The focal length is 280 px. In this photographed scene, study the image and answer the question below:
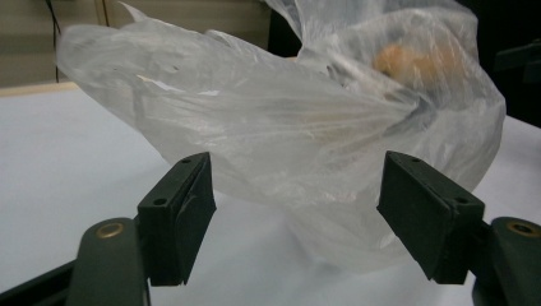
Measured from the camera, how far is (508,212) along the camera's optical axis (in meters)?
0.306

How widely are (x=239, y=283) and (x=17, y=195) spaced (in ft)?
0.645

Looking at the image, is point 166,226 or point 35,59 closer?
point 166,226

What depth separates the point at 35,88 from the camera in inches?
14.09

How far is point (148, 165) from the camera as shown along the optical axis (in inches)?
10.99

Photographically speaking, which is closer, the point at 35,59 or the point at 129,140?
the point at 129,140

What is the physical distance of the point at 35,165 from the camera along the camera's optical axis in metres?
0.255

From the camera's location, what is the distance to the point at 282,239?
0.238 meters

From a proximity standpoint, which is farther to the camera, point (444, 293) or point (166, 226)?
point (444, 293)

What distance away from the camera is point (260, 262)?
0.218 m

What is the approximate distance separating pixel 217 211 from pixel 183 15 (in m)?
1.556

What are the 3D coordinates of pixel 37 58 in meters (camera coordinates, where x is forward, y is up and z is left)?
(1.166, 0.405, 0.989)

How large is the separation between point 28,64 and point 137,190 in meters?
1.342

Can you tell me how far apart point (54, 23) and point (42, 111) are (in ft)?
3.768

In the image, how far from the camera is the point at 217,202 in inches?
10.17

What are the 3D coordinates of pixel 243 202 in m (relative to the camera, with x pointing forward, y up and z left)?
(0.263, -0.046, 0.026)

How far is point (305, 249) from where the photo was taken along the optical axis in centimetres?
23.3

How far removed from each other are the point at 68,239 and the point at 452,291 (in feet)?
0.992

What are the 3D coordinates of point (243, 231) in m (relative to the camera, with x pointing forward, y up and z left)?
(0.237, -0.067, 0.024)

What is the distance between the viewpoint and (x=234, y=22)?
1748 mm

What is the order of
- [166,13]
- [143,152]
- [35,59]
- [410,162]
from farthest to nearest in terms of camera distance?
[166,13] → [35,59] → [143,152] → [410,162]

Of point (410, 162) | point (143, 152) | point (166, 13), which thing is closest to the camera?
point (410, 162)

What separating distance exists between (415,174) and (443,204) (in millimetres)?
15
